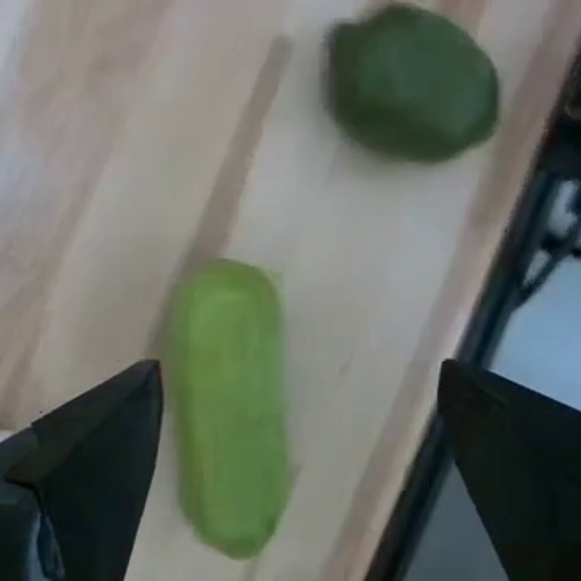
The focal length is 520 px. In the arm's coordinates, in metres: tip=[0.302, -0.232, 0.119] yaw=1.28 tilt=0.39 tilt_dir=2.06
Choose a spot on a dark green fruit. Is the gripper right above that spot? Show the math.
Dark green fruit: at (413, 81)
Going straight down, the gripper lands at: (217, 332)
Offset right in the picture: about 0.075 m
Offset up in the picture: about 0.092 m
Picture right, in the arm's axes = (cos(yaw), sin(yaw)) = (cos(1.28), sin(1.28)) = (0.287, 0.958)
Picture up, in the arm's axes = (-sin(yaw), cos(yaw)) = (-0.958, 0.287)
Move = offset right * picture right + offset up * picture up = 0.075 * (0.287, 0.958) + 0.092 * (-0.958, 0.287) = (-0.067, 0.098) m
Goal = tip + move = (0.302, -0.232) + (-0.067, 0.098) = (0.235, -0.134) m
Length of the move = sqrt((-0.067)^2 + 0.098^2) = 0.119 m
Lined up (within 0.02 m)? 0.119 >= 0.02, so no
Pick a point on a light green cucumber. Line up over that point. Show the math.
Light green cucumber: at (229, 405)
Going straight down, the gripper lands at: (217, 332)
Offset right in the picture: about 0.004 m
Offset up in the picture: about -0.027 m
Picture right, in the arm's axes = (cos(yaw), sin(yaw)) = (cos(1.28), sin(1.28)) = (0.287, 0.958)
Picture up, in the arm's axes = (-sin(yaw), cos(yaw)) = (-0.958, 0.287)
Move = offset right * picture right + offset up * picture up = 0.004 * (0.287, 0.958) + (-0.027) * (-0.958, 0.287) = (0.027, -0.004) m
Goal = tip + move = (0.302, -0.232) + (0.027, -0.004) = (0.329, -0.236) m
Length of the move = sqrt(0.027^2 + (-0.004)^2) = 0.027 m
Lined up before the move (within 0.02 m)? 0.027 >= 0.02, so no
